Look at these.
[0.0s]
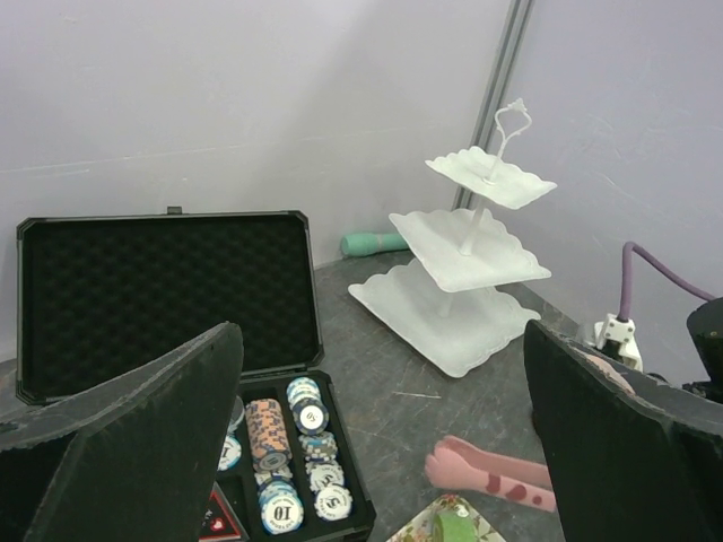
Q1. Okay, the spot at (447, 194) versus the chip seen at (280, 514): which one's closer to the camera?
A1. chip seen at (280, 514)

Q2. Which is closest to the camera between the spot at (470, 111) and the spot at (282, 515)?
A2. spot at (282, 515)

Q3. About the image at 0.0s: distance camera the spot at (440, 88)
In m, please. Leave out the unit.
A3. 0.861

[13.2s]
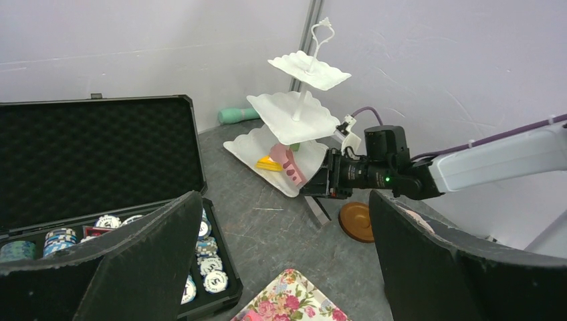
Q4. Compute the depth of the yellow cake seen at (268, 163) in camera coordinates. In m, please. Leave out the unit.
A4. 0.723

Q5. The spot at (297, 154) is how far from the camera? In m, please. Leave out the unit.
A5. 0.790

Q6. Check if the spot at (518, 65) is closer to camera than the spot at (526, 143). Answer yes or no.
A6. no

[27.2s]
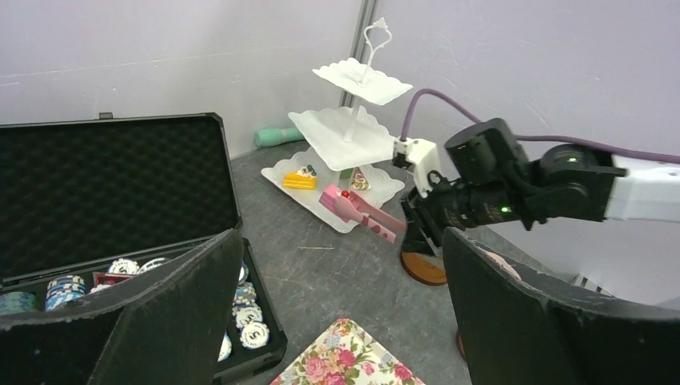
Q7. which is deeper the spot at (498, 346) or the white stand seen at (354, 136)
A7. white stand seen at (354, 136)

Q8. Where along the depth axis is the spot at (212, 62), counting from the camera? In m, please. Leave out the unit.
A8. 0.666

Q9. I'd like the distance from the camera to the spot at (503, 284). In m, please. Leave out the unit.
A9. 0.093

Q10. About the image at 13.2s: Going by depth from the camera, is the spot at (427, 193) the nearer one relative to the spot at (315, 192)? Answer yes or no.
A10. yes

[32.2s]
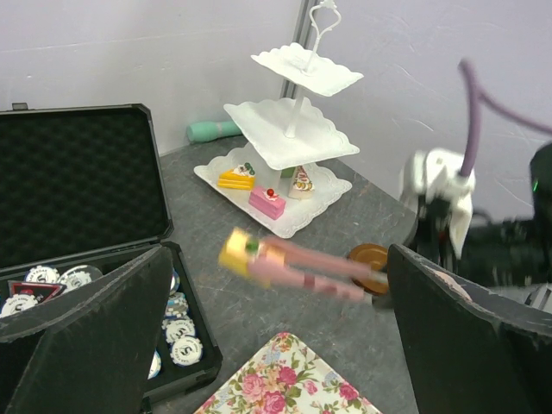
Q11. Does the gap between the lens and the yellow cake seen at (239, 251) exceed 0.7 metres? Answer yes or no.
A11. no

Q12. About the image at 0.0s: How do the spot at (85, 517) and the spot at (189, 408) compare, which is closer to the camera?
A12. spot at (85, 517)

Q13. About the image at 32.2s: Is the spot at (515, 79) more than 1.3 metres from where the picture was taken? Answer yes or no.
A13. no

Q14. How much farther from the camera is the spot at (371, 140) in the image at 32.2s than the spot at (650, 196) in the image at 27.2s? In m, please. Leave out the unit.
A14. 0.563

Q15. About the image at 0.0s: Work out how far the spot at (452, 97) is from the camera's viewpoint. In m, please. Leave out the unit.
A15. 0.890

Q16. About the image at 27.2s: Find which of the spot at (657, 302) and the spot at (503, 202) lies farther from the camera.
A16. spot at (657, 302)

